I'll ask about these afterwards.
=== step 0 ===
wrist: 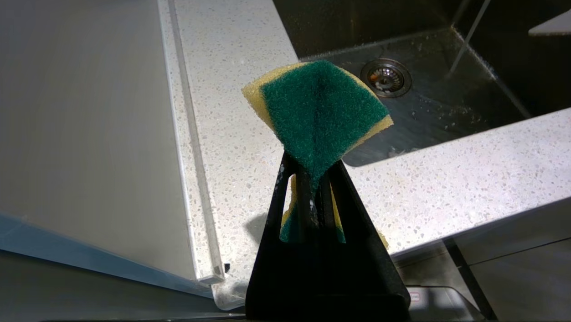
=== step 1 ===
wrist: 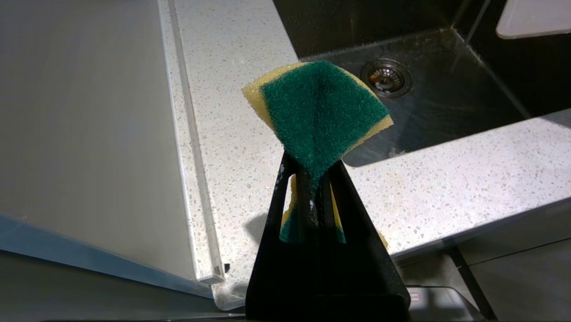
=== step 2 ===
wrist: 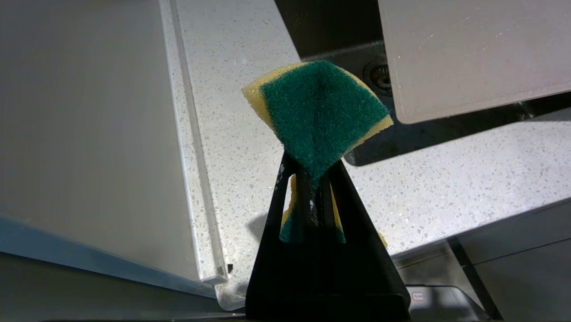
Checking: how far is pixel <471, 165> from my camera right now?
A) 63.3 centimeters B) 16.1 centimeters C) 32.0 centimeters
C) 32.0 centimeters
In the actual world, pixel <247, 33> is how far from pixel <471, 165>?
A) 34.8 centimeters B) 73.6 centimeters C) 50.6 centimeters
A) 34.8 centimeters
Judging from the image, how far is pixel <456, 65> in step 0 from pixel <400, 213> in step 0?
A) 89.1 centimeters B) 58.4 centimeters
B) 58.4 centimeters
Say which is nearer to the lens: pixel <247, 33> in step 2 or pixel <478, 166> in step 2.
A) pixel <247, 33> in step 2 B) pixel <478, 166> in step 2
B) pixel <478, 166> in step 2
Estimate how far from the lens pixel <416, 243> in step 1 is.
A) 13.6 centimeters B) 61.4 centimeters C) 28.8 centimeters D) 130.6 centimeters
C) 28.8 centimeters
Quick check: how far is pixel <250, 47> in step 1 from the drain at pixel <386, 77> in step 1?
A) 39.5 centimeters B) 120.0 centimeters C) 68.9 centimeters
A) 39.5 centimeters
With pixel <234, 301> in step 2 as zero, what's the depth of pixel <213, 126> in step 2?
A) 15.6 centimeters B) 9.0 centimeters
B) 9.0 centimeters
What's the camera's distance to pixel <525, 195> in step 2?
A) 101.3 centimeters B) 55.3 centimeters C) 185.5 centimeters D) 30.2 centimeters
D) 30.2 centimeters
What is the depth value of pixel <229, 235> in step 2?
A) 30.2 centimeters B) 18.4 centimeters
A) 30.2 centimeters
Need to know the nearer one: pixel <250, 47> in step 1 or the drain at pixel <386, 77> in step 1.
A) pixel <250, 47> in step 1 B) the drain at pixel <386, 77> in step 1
A) pixel <250, 47> in step 1
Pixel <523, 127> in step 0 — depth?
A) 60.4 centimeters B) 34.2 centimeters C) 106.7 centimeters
B) 34.2 centimeters
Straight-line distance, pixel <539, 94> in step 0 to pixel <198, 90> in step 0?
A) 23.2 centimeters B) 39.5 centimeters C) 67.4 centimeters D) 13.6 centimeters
C) 67.4 centimeters
